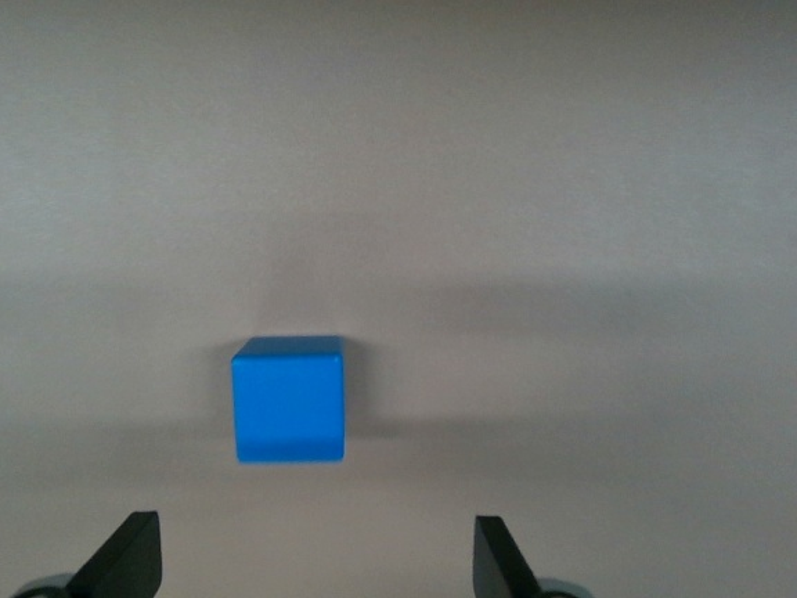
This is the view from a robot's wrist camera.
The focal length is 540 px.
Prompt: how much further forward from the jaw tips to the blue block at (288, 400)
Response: 3.0 inches

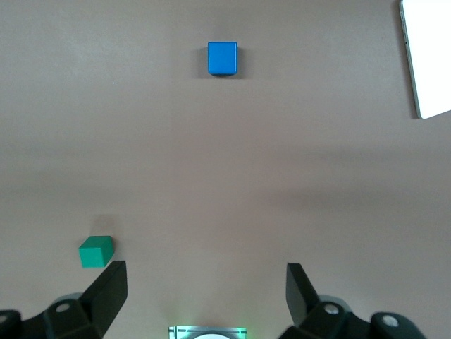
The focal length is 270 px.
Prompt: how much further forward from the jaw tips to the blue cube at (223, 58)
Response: 12.6 inches

